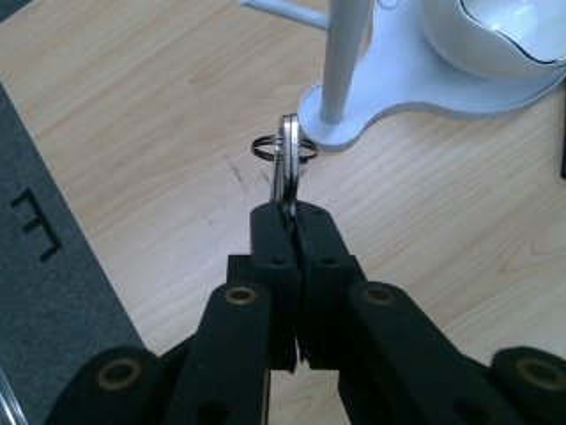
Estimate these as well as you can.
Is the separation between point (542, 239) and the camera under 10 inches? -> nope
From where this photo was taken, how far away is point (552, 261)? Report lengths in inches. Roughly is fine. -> 12 inches
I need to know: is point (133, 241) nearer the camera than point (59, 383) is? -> yep
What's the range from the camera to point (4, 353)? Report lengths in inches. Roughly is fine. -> 37 inches
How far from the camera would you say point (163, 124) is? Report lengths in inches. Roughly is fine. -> 14 inches
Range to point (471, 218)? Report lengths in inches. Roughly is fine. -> 13 inches
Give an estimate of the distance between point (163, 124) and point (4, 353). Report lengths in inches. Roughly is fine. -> 38 inches
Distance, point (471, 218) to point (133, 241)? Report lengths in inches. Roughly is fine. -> 11 inches
